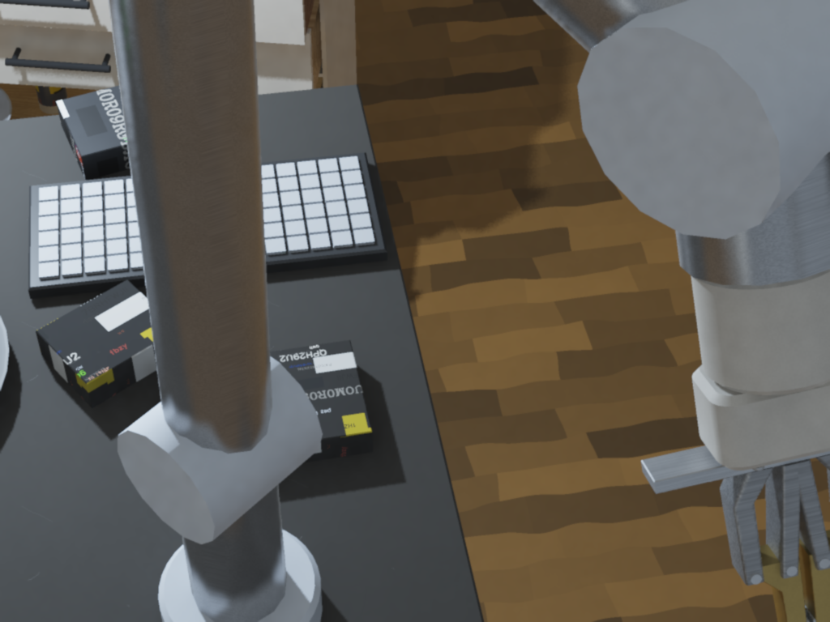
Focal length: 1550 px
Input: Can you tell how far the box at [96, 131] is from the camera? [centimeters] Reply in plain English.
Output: Roughly 140.0 centimetres from the viewpoint.
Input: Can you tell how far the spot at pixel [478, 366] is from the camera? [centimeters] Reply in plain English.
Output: Roughly 247.1 centimetres from the viewpoint.
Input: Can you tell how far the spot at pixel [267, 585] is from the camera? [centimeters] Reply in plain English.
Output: Roughly 102.6 centimetres from the viewpoint.
